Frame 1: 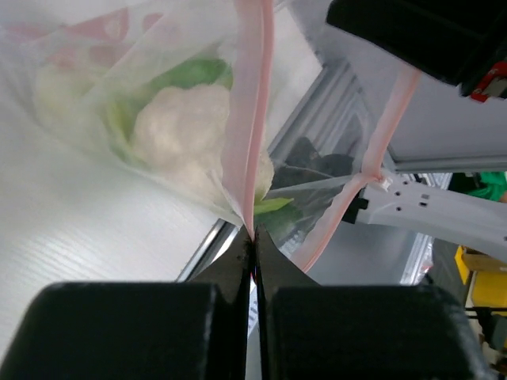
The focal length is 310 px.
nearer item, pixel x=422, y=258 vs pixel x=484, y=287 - pixel x=422, y=258
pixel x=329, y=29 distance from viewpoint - 57.9 cm
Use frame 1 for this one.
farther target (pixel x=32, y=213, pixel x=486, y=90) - pixel x=32, y=213
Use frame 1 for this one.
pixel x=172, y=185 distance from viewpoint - 37.9 cm
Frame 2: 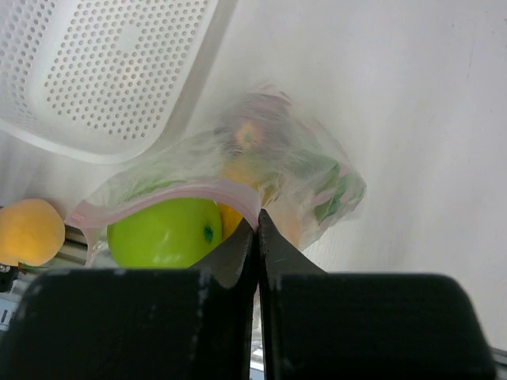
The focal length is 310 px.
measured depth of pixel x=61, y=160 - 42.7 cm
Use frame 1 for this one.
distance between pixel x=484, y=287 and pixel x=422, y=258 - 358.2 cm
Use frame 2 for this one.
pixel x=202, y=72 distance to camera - 43.6 cm
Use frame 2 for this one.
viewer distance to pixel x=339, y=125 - 44.7 cm
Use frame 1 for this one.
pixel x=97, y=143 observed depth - 32.5 cm
